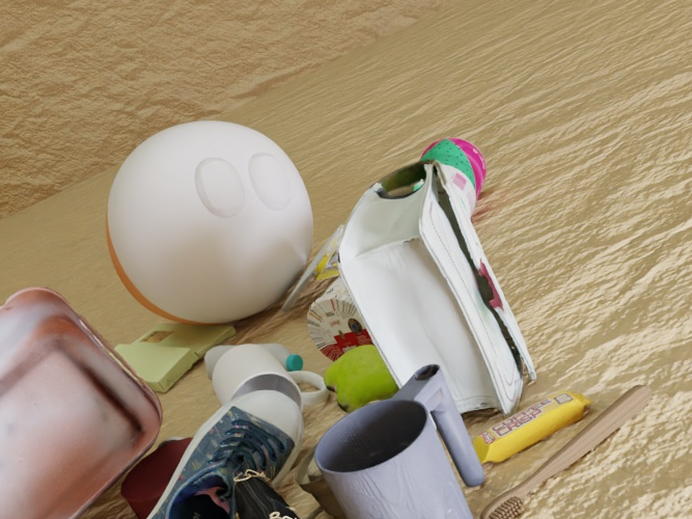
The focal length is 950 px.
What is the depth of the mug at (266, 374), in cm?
95.2
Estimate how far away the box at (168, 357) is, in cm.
125.6
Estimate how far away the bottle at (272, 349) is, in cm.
105.1
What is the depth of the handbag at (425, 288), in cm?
78.9
